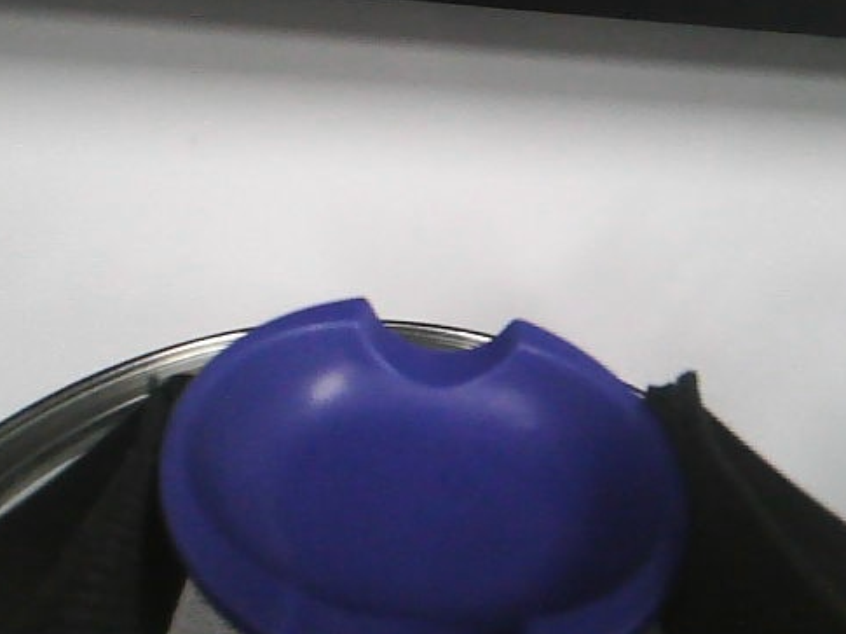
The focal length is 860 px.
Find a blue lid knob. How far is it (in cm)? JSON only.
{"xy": [375, 491], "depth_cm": 10.4}
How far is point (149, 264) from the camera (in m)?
0.377
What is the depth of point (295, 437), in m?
0.106
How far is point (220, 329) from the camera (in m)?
0.396
